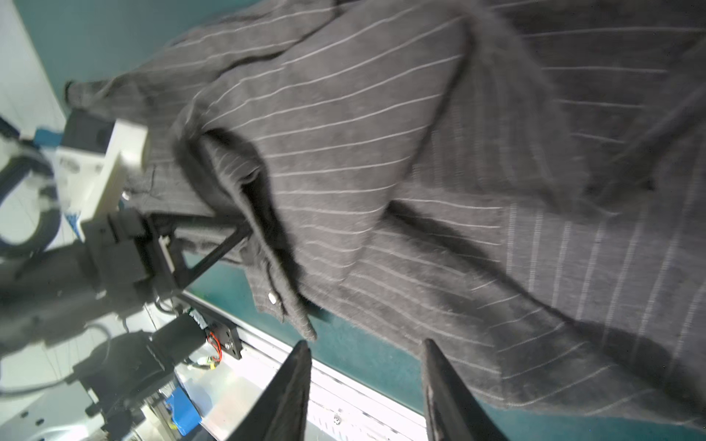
Question: Looking at this photo, what's the depth of the metal rail at pixel (344,385) in cm? Roughly is fine. Digits only.
Answer: 28

Question: I want to know how far the surface at (571,338) is from the camera. [cm] Roughly is fine. Digits only.
Answer: 13

Question: Is the surface at (514,254) more than 20 centimetres from where the picture was taken?
Answer: no

Question: State how much farther from the camera the surface at (487,320) is than the surface at (577,61). [cm] Roughly is fine. Digits only.
Answer: 4

Question: Please tell me the depth of the surface at (382,140) as seen from the camera. [cm] Roughly is fine. Digits only.
Answer: 12

Question: The surface at (156,21) is how far from the camera in cm? Roughly is fine. Digits only.
Answer: 23

